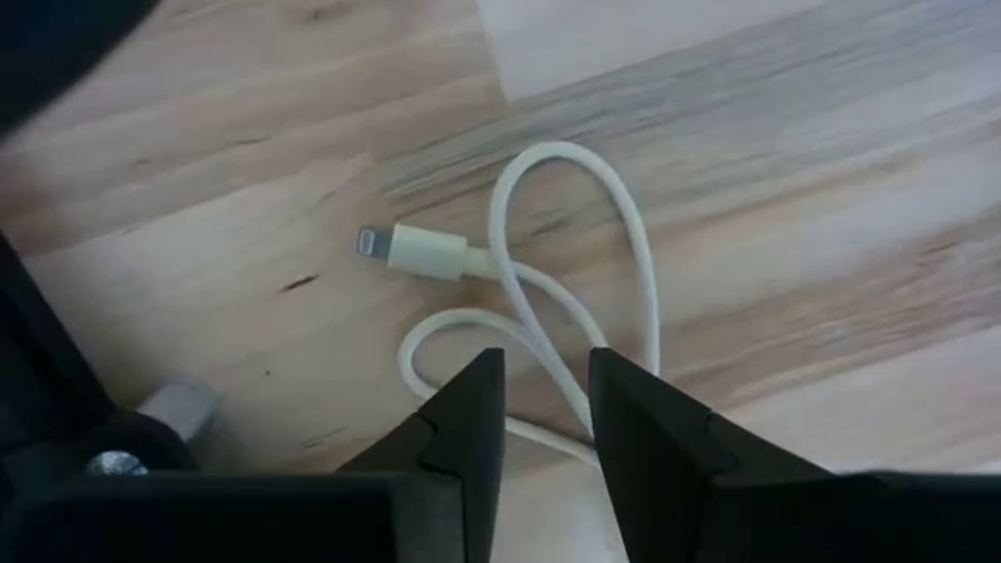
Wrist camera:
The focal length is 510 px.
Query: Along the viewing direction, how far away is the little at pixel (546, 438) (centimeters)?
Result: Close to 12.6 centimeters.
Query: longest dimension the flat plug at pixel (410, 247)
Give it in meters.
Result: I'd put the flat plug at pixel (410, 247) at 0.029 meters.
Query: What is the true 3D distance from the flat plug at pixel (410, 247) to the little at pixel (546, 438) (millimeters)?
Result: That's roughly 58 millimeters.
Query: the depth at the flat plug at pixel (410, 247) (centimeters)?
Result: It's about 10.7 centimeters away.
